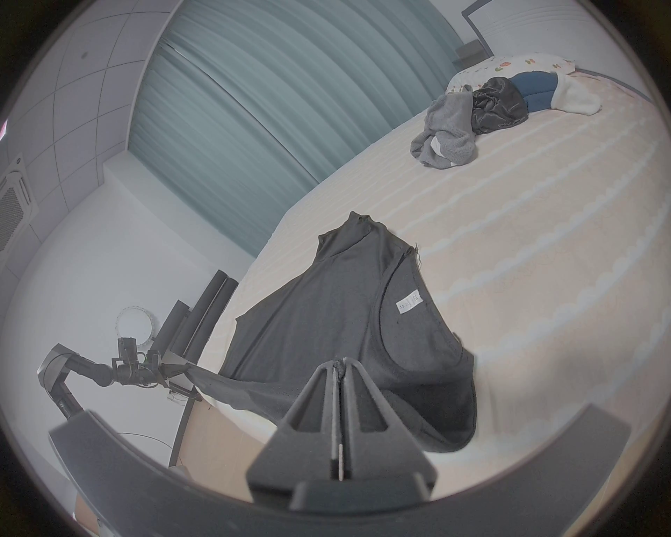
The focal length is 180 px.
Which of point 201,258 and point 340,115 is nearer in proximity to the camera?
point 340,115

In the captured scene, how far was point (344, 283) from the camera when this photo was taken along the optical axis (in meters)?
0.33

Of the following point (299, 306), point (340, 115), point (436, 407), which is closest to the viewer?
point (436, 407)

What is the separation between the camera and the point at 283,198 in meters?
1.83

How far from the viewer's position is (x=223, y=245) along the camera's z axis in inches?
91.60

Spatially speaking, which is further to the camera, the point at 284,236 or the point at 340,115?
the point at 340,115

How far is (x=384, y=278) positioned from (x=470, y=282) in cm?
11.8

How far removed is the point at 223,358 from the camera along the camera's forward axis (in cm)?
51.1

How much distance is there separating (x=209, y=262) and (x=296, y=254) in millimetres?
2178

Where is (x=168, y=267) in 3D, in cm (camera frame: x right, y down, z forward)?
(-204.0, -1.5, 172.9)

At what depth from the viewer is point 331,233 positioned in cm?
47.5

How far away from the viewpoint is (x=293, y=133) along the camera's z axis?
1305mm

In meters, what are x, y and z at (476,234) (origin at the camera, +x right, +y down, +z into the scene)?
(0.185, -0.045, 0.198)

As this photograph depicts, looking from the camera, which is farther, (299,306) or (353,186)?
(353,186)

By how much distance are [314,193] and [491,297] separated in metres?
1.19

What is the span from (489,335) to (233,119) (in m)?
2.07

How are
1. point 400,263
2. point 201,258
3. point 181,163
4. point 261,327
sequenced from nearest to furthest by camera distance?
point 400,263
point 261,327
point 181,163
point 201,258

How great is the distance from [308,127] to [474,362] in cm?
171.5

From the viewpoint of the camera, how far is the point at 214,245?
2.22 metres

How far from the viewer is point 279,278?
590 millimetres

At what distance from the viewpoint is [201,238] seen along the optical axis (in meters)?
2.10

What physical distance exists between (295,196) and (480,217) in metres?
1.83

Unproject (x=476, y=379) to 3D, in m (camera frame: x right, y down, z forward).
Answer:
(0.121, 0.095, 0.115)
